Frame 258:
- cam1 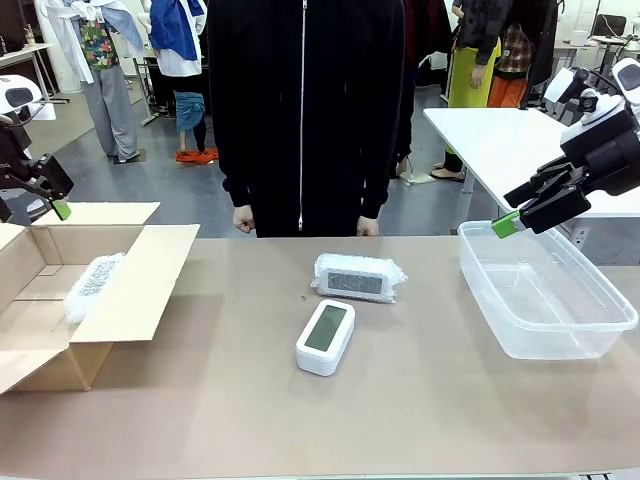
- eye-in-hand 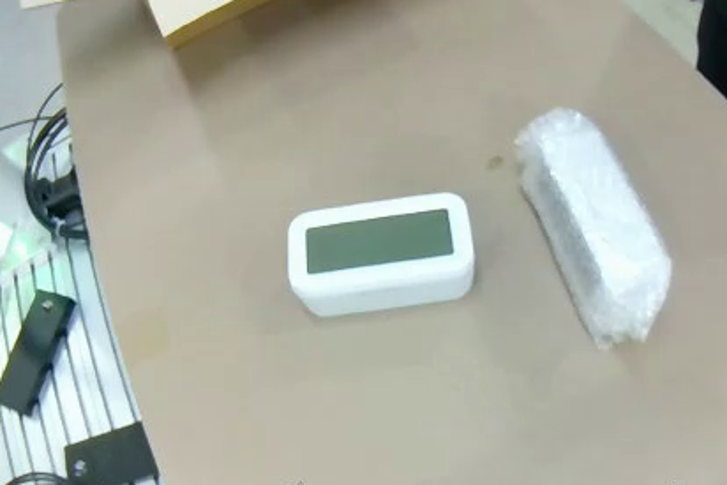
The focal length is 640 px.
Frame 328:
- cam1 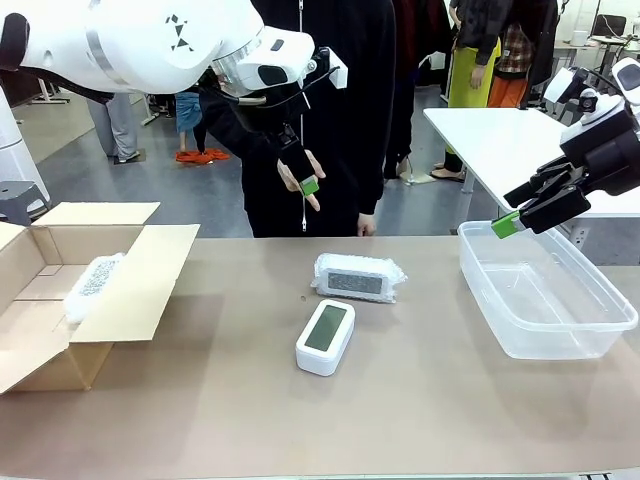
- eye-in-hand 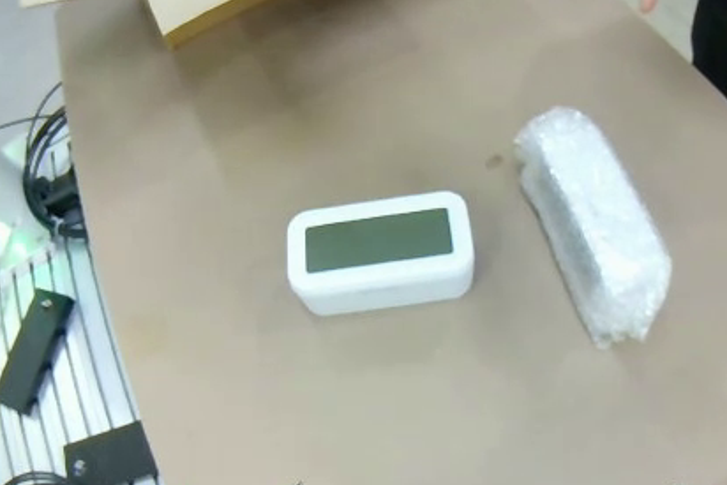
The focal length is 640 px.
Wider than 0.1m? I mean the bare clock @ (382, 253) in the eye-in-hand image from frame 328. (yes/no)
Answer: no
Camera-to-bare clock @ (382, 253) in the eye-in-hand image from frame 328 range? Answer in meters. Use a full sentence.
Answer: Looking through the camera, the bare clock @ (382, 253) in the eye-in-hand image from frame 328 is about 0.418m away.
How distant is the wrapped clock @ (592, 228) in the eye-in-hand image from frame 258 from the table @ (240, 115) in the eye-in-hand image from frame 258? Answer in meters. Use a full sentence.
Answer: The real-world distance between the table @ (240, 115) in the eye-in-hand image from frame 258 and the wrapped clock @ (592, 228) in the eye-in-hand image from frame 258 is approximately 0.345m.
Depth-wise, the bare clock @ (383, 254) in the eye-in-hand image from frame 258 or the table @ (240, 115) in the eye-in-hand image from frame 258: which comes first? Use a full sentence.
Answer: Of the table @ (240, 115) in the eye-in-hand image from frame 258 and the bare clock @ (383, 254) in the eye-in-hand image from frame 258, the one nearer the lens is the bare clock.
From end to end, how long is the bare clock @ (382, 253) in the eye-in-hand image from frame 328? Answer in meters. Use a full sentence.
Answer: The longest measurement of the bare clock @ (382, 253) in the eye-in-hand image from frame 328 is around 0.124m.
